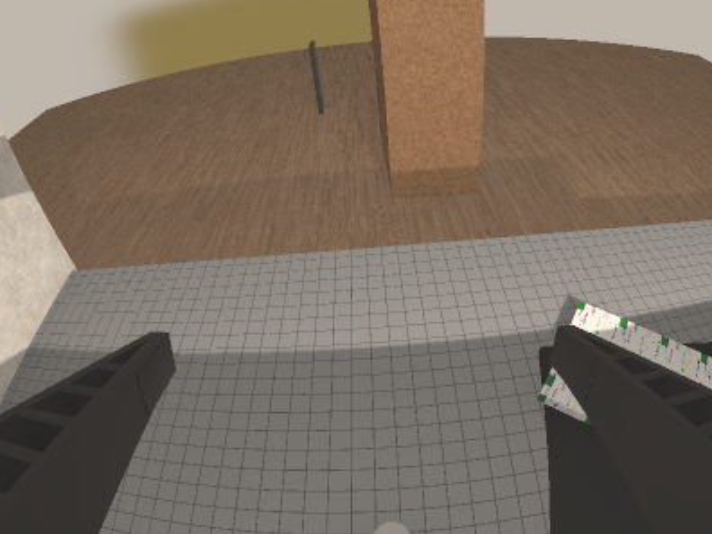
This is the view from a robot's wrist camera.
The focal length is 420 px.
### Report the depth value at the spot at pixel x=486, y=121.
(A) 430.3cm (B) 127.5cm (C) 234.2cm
(C) 234.2cm

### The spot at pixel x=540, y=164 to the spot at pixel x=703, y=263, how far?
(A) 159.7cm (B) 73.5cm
(A) 159.7cm

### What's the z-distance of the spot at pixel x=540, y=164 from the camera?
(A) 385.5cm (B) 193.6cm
(B) 193.6cm

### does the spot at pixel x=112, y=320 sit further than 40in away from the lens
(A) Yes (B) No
(B) No

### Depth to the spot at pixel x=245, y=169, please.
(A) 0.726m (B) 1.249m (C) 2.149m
(C) 2.149m

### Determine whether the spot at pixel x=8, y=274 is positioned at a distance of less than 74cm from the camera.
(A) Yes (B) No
(A) Yes

